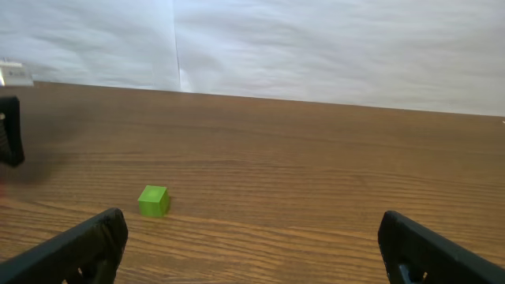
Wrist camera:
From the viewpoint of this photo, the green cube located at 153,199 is 302 millimetres away.
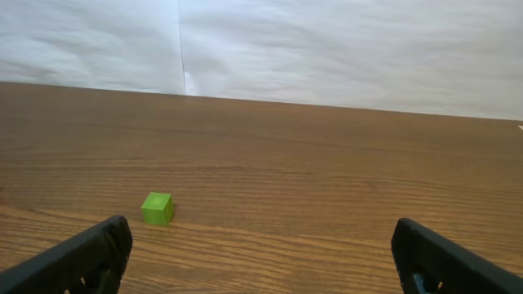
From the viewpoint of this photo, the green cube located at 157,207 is 301 millimetres away.
